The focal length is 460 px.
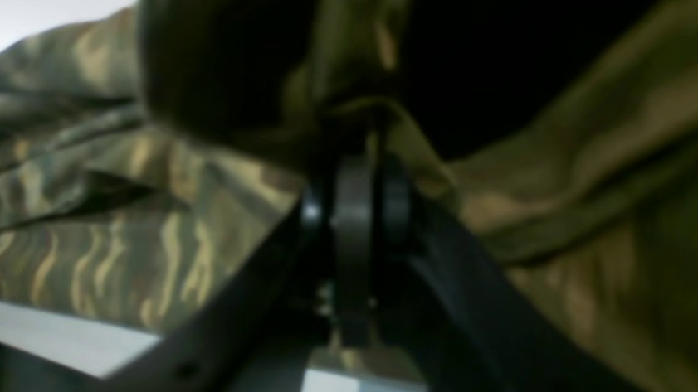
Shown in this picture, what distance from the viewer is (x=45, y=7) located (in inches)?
13.43

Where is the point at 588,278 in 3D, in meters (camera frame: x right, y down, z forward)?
(0.064, 0.022, 0.119)

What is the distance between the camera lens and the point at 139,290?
0.776 feet

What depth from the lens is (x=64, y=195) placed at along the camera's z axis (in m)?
0.263

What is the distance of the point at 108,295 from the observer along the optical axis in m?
0.249

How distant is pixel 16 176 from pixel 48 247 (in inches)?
1.95

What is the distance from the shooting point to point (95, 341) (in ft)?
0.888

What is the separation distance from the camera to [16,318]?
334mm

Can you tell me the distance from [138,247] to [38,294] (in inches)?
4.17

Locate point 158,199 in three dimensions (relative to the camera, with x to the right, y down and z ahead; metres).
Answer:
(-0.097, 0.002, 0.236)

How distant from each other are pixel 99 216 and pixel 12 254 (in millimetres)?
101

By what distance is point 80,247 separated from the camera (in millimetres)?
269

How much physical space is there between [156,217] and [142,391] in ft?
0.644

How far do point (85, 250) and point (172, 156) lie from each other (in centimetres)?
10.0

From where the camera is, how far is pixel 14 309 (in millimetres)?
336

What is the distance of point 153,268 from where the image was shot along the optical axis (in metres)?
0.233

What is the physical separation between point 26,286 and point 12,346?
75mm

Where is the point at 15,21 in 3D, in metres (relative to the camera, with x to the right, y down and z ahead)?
(-0.262, -0.137, 0.371)
